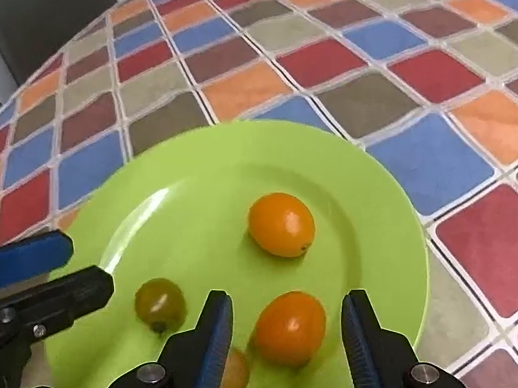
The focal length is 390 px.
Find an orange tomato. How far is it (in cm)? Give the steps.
Location: (288, 328)
Edge pixels: (258, 317), (322, 342)
Size in the image = √((322 − 258)² + (342 − 317)²) = 69 px
Real size ≈ 3.0 cm
Distance = focal length × real size ÷ size in the image = 390 × 3.0 ÷ 69 = 17.0 cm
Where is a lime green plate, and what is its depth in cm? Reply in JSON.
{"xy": [381, 204], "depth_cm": 20.5}
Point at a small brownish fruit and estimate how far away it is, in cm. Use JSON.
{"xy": [237, 375], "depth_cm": 15.5}
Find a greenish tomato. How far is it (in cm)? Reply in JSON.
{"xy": [159, 301], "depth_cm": 17.8}
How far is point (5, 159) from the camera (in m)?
0.34
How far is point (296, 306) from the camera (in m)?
0.16
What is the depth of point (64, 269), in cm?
20.8
